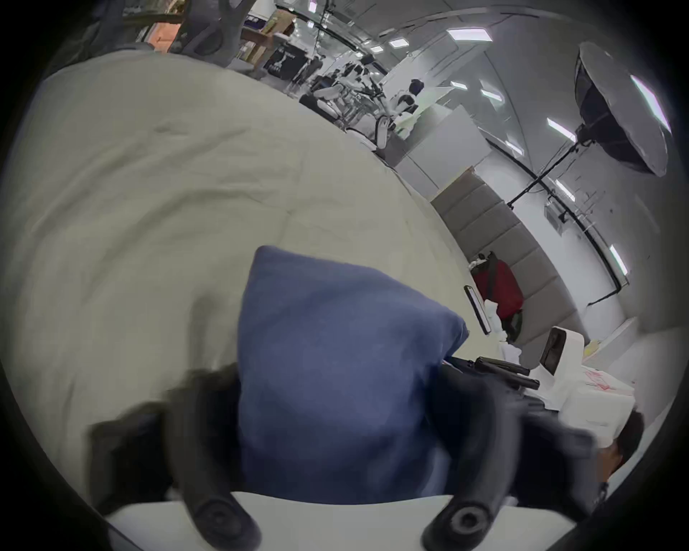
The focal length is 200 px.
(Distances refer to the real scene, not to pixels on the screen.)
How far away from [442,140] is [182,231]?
339.5 centimetres

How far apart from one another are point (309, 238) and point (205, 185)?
0.106m

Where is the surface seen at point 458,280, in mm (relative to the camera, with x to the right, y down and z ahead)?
(330, 13, 538)

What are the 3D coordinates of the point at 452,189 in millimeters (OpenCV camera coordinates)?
(637, -513, 1040)

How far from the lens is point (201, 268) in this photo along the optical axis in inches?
4.05

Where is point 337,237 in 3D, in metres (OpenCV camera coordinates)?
(-0.008, -0.042, 0.223)

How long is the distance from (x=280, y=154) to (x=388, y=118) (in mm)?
2836

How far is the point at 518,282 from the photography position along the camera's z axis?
66.6cm

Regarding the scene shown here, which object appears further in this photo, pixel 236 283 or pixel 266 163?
pixel 266 163

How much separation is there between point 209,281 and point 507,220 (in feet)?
3.626

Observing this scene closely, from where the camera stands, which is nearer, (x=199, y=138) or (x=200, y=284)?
(x=200, y=284)

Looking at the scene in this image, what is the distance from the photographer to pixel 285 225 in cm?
17.5

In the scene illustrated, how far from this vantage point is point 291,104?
53.5cm

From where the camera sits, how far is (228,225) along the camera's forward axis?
5.23 inches

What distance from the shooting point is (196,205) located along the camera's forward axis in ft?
0.392

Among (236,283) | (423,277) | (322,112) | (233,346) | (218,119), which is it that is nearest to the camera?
(233,346)

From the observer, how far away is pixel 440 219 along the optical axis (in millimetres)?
1018

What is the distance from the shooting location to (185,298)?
0.287ft

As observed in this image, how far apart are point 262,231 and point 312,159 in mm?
228

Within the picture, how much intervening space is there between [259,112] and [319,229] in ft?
1.106

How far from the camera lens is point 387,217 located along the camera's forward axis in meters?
0.386

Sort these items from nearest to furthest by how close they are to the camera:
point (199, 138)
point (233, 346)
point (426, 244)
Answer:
1. point (233, 346)
2. point (199, 138)
3. point (426, 244)

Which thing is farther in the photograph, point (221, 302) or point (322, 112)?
point (322, 112)
